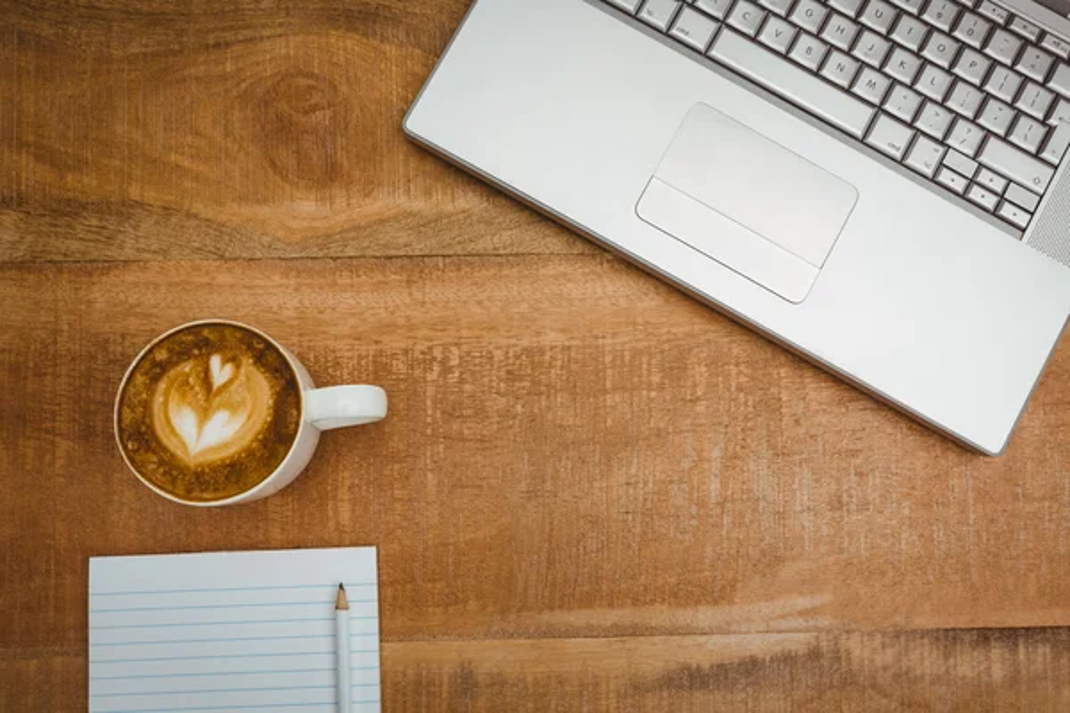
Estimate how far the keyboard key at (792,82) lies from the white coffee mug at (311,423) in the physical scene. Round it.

About 30 centimetres apart.

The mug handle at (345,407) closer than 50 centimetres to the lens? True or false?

False.

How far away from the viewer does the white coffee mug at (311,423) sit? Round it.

Maybe 71 centimetres.

